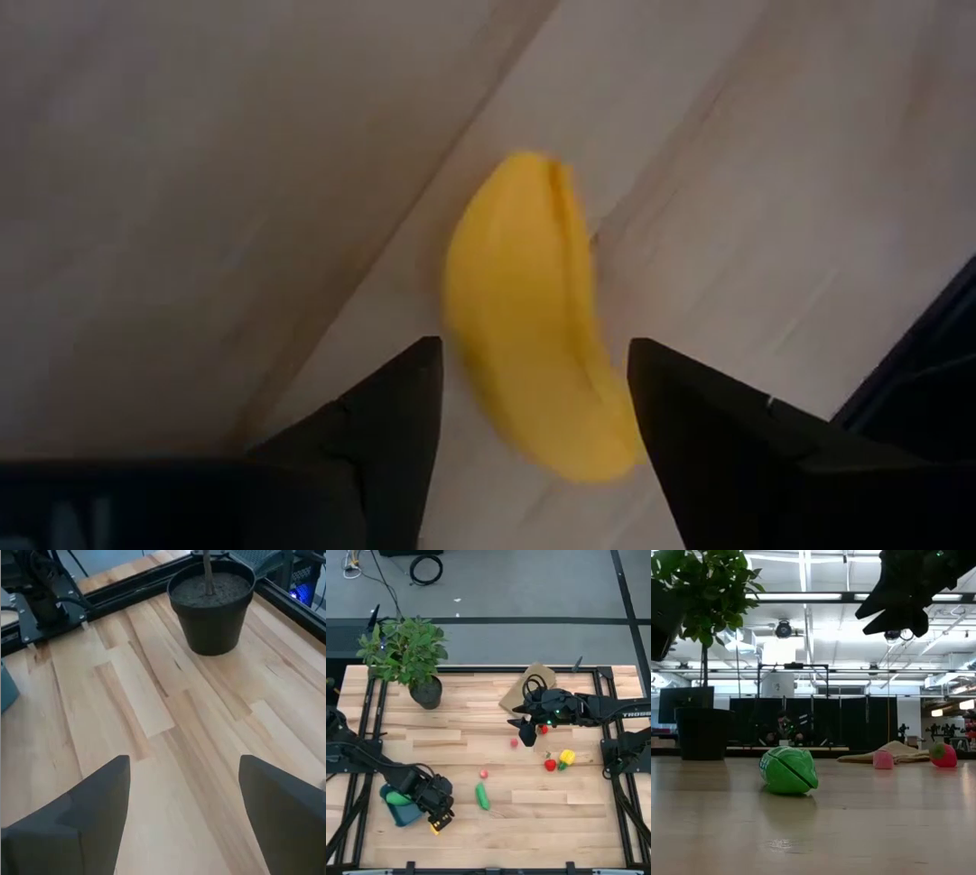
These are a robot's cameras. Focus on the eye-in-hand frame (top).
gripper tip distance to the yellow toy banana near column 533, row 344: 0.5 centimetres
